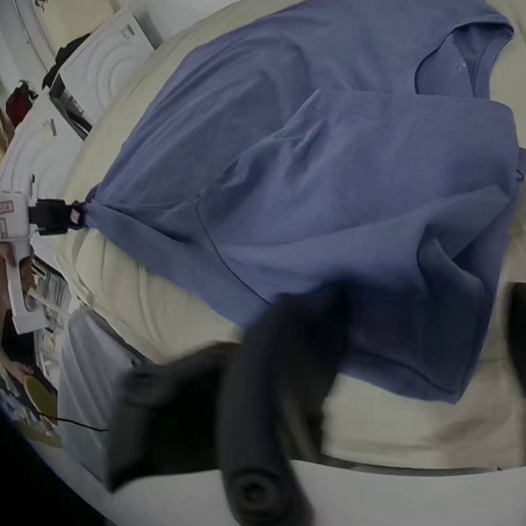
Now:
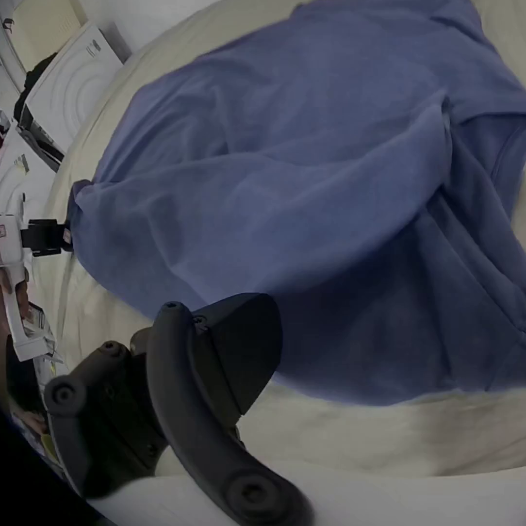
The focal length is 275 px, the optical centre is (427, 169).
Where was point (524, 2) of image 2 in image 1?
out of view
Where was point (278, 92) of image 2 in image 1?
[338, 27]
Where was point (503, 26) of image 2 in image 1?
out of view
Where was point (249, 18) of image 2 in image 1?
out of view
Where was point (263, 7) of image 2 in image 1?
out of view
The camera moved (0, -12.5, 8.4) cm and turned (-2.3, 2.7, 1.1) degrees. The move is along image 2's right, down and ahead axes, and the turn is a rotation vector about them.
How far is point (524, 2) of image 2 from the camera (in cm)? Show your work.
In image 1: out of view, so can't triangulate
Depth ≈ 25.9 cm
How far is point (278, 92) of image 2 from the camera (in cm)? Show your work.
In image 1: (338, 27)
Lens distortion: too large to triangulate
Depth ≈ 22.1 cm
